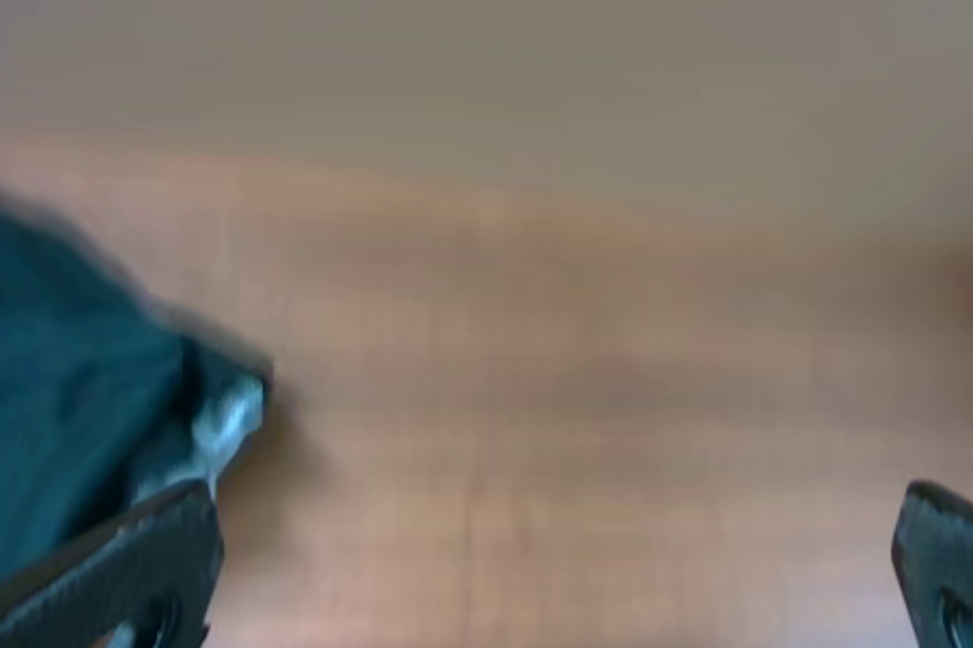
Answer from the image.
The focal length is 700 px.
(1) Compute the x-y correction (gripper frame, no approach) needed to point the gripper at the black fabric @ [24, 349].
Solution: The gripper should go 25.4cm left and 10.6cm down.
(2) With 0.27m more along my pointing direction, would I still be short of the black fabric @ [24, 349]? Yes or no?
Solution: No
